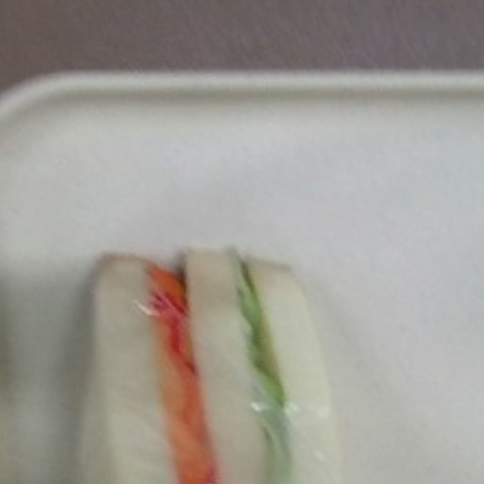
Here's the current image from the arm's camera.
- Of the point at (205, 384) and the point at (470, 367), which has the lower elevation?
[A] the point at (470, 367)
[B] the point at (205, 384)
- A
